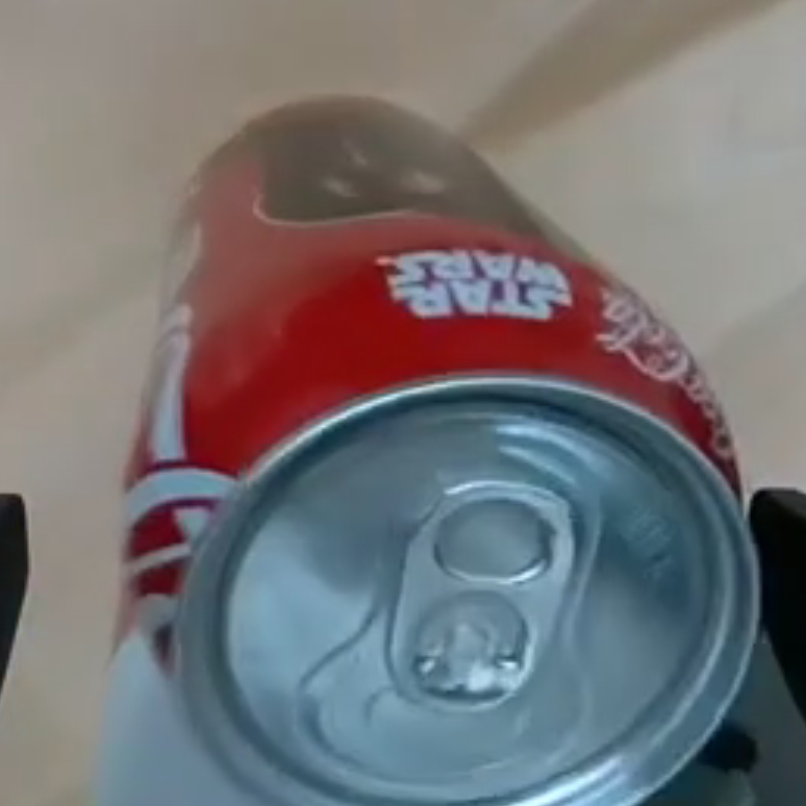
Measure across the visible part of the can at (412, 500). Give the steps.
True size ≈ 6.0 cm
Edge pixels: (202, 741), (609, 276)
Size in pixels = √((609 - 202)² + (741 - 276)²) = 618 px
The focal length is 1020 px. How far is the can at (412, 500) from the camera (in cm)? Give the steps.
Distance from the camera = focal length × true size / size in pixels = 1020 × 6.0 / 618 = 9.9 cm
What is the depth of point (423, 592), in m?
0.09
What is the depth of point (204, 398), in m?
0.10
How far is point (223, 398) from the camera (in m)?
0.10
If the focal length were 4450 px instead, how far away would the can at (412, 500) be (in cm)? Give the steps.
Distance from the camera = focal length × true size / size in pixels = 4450 × 6.0 / 618 = 43.2 cm
